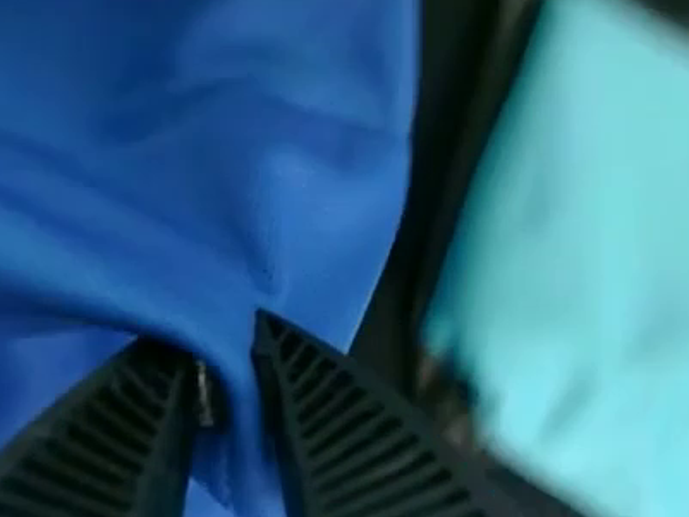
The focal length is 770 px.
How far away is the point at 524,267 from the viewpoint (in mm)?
243

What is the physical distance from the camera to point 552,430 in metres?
0.243

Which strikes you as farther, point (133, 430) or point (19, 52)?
point (19, 52)

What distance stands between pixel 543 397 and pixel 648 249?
0.058m

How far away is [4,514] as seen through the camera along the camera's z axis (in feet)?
0.280

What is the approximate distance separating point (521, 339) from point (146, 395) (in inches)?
6.15

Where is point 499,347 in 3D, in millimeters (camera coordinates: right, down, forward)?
(47, 27, 241)

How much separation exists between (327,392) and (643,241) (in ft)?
0.570

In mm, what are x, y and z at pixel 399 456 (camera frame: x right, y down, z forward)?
(7, 24, 98)

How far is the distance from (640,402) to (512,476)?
0.048 metres

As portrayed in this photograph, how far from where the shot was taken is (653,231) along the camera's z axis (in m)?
0.254

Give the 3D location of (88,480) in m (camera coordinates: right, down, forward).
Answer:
(-0.030, 0.026, 0.091)

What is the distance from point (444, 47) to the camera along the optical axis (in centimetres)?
26.0

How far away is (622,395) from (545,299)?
0.126 feet

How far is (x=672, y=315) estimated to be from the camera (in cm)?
25.4

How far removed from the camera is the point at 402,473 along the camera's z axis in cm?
9.5

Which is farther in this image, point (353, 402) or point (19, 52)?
point (19, 52)

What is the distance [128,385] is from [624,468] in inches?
7.32

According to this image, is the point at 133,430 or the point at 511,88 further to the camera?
the point at 511,88

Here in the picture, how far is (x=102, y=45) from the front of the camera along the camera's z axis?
21.4 cm

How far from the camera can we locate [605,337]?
9.76 inches
